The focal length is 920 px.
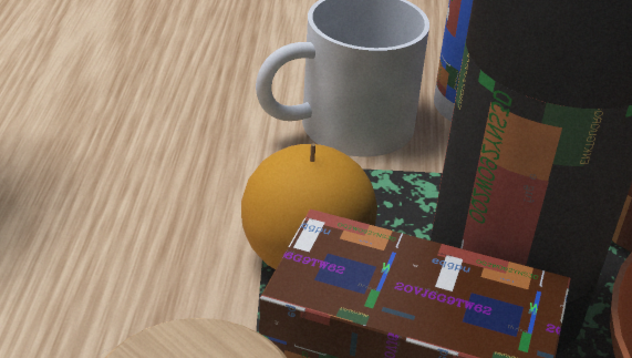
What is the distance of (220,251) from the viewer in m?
0.52

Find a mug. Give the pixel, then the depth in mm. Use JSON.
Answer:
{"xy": [353, 79], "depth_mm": 566}

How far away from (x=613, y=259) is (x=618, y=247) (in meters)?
0.01

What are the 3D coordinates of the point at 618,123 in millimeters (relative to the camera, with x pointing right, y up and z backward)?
(125, 23, -380)

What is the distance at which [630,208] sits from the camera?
1.703 ft

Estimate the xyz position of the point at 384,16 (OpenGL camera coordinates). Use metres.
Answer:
(0.046, 0.108, -0.618)

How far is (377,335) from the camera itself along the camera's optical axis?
0.38 m

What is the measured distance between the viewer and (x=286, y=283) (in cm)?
39.9

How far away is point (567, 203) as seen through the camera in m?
0.40

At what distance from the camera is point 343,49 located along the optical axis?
55.7 centimetres

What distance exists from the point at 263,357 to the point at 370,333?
0.09 metres

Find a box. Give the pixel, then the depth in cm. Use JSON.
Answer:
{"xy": [415, 341], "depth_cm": 37.7}

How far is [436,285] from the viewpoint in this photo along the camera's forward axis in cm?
40.3

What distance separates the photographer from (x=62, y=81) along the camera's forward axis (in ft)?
2.14
